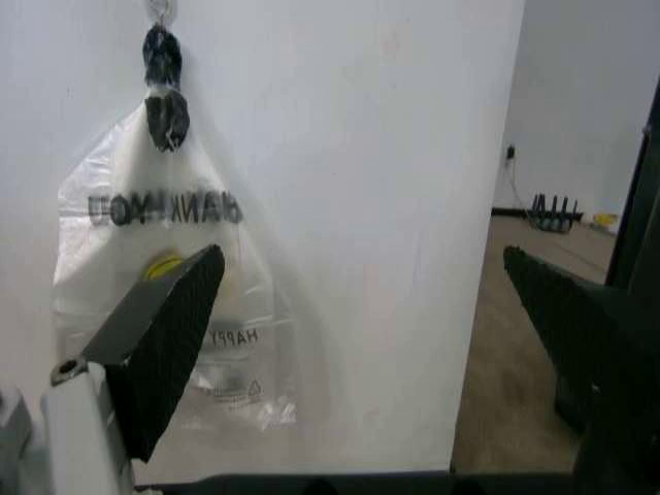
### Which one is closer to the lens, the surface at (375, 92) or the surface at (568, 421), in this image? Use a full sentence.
For the surface at (375, 92) versus the surface at (568, 421), closer to the camera is the surface at (375, 92).

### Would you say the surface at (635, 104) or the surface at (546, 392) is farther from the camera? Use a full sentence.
Checking the surface at (635, 104) against the surface at (546, 392), the farther from the camera turns out to be the surface at (635, 104).

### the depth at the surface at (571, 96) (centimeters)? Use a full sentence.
Relative to the camera, the surface at (571, 96) sits at a depth of 242.7 cm.

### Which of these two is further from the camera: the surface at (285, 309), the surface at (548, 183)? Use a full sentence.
Ranking the surface at (285, 309) and the surface at (548, 183) by depth, the farther comes out as the surface at (548, 183).

